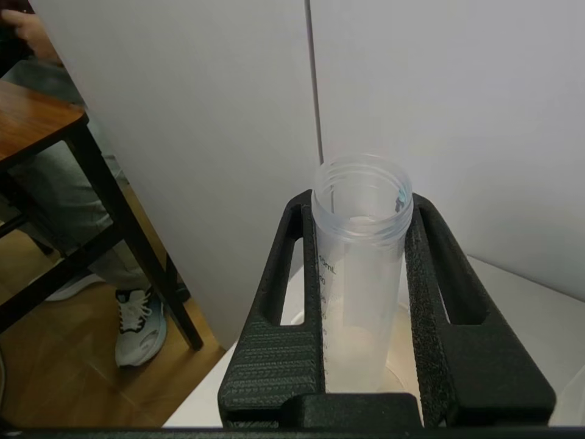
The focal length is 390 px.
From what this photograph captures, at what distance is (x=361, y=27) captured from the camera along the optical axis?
267 millimetres

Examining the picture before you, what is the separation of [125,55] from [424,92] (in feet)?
1.230

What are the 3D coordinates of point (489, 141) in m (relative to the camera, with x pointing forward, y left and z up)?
(0.257, -0.135, 0.053)

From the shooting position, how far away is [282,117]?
38.1 centimetres

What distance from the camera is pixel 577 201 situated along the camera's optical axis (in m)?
0.244

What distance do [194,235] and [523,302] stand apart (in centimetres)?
58.5

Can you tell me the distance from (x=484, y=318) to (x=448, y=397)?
20 millimetres

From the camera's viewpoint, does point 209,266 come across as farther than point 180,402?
No

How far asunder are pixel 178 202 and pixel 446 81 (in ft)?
1.762

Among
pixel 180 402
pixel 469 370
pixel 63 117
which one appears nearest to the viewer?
pixel 469 370

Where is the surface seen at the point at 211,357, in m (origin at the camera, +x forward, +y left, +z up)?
(1.214, 0.242, -0.417)

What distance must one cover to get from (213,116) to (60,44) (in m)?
0.273

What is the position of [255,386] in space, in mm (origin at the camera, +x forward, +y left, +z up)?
(68, 6, -29)

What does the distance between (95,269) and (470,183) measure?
0.992 meters

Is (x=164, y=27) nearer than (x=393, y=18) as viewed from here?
No

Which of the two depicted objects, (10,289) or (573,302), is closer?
(573,302)

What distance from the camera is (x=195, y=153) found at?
54.2 cm

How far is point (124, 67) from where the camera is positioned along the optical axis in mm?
497

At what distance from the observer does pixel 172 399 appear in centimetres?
113.5

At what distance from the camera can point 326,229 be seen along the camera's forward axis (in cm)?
11.4

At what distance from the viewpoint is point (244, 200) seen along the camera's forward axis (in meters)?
0.549

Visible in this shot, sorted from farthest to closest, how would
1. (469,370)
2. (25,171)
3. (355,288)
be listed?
(25,171), (355,288), (469,370)

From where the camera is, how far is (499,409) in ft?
0.195
